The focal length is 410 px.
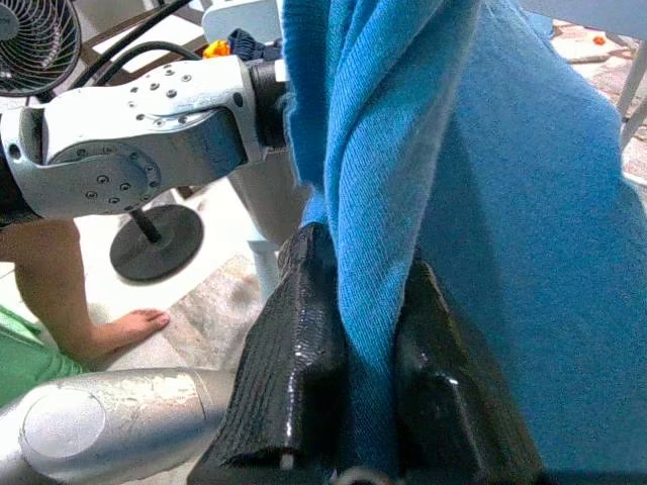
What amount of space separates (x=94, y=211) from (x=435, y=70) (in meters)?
0.223

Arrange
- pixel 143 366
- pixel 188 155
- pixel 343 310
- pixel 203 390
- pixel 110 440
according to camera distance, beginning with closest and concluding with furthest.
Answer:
pixel 343 310 < pixel 188 155 < pixel 110 440 < pixel 203 390 < pixel 143 366

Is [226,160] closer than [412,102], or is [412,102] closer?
[412,102]

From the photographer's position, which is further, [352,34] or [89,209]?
[89,209]

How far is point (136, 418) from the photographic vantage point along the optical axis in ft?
1.104

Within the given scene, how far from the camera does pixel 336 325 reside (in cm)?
6.2

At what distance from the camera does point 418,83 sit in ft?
0.220

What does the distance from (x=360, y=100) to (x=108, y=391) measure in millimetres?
357

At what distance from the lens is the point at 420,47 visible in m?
0.068

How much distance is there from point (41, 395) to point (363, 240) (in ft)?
1.144

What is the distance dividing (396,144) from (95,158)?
0.642ft

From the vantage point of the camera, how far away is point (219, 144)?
221 millimetres

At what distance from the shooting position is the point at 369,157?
0.065m

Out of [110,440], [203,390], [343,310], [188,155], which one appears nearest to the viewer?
[343,310]

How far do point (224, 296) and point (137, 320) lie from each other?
0.703ft

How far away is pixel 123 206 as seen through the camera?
236mm

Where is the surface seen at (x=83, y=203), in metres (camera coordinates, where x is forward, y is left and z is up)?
(0.228, 0.133, 0.019)

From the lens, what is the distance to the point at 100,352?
0.949 meters

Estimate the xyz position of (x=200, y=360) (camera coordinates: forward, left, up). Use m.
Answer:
(0.948, 0.280, -0.282)

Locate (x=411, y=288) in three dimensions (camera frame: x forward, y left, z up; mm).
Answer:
(67, -15, -8)

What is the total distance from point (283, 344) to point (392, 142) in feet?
0.115

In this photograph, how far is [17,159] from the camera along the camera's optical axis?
206 millimetres

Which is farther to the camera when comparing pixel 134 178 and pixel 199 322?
pixel 199 322
